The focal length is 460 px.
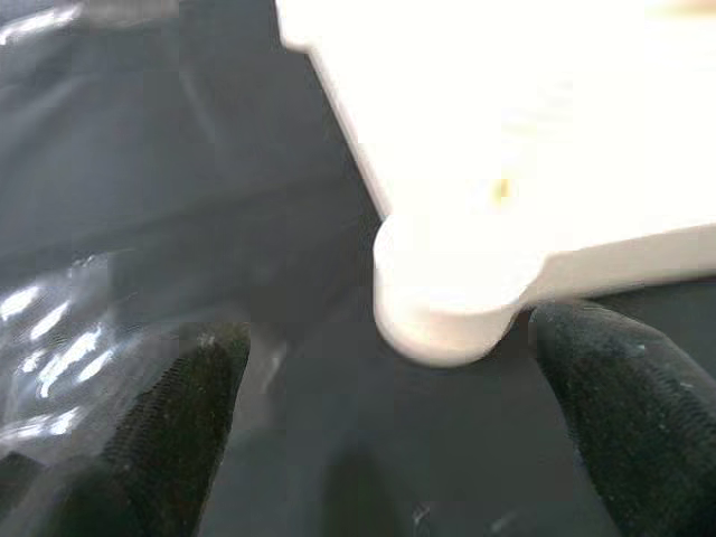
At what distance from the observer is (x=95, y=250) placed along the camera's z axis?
213mm

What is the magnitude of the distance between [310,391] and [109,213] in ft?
0.449

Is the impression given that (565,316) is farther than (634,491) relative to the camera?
Yes

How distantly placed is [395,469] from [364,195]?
13.6cm

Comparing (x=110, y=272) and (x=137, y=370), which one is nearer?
(x=137, y=370)

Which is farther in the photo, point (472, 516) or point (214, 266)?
point (214, 266)

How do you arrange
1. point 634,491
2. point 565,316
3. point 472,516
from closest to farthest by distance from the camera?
point 634,491 → point 565,316 → point 472,516

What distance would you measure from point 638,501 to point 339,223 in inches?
7.07

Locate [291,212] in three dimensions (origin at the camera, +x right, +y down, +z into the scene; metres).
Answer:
(-0.036, -0.029, 0.232)

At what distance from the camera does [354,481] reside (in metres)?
0.163

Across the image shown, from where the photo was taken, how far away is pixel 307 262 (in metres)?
0.215

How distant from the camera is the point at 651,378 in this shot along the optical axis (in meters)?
0.067

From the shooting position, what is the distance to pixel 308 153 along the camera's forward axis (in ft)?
0.827

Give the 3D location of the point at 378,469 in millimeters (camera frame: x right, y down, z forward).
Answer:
(6, 73, 166)

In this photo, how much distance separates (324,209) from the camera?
0.769ft

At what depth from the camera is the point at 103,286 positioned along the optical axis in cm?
20.2

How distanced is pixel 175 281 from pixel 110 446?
15.5cm

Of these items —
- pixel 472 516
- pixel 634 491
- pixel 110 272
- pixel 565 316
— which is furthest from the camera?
pixel 110 272

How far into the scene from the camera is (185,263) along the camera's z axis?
0.210m

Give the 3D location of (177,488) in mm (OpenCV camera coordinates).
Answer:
(-28, 33, 68)

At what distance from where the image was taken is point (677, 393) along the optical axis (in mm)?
63
